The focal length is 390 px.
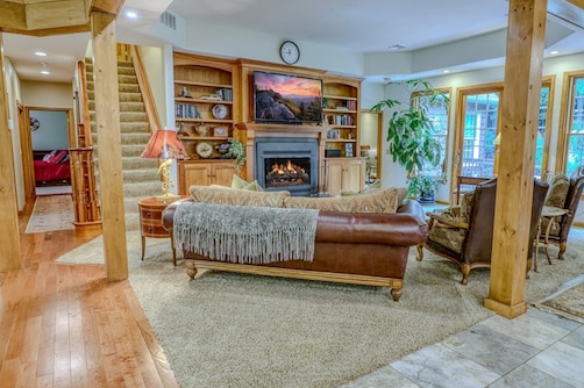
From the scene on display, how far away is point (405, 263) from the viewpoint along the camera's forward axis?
9.58 feet

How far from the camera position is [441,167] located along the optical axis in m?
7.80

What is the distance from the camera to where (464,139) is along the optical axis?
7.37 metres

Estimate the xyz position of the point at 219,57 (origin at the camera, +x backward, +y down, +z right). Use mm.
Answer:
(-6238, -2183, -1147)

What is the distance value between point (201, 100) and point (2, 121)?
9.76 feet

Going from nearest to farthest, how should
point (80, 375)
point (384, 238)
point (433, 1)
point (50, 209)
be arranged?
point (80, 375), point (384, 238), point (433, 1), point (50, 209)

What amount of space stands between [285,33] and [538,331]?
544cm

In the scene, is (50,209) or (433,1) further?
(50,209)

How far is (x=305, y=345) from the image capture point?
240 cm

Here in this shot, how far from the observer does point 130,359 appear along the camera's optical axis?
91.0 inches

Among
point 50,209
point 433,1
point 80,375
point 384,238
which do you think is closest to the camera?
point 80,375

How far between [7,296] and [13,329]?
0.69 meters

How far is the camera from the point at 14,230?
3.88 m

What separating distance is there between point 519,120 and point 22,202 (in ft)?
26.5

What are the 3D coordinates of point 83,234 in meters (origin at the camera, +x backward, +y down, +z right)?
(-5.30, 0.53, -2.75)

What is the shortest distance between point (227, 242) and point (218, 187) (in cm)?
54

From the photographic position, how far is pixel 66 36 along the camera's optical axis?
515cm

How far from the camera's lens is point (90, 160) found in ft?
18.3

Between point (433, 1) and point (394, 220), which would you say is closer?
point (394, 220)

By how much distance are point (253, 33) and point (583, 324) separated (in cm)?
571

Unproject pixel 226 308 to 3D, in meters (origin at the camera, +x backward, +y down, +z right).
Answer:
(-2.96, 0.86, -0.49)

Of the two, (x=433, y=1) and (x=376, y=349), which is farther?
(x=433, y=1)

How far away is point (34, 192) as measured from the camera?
876 cm
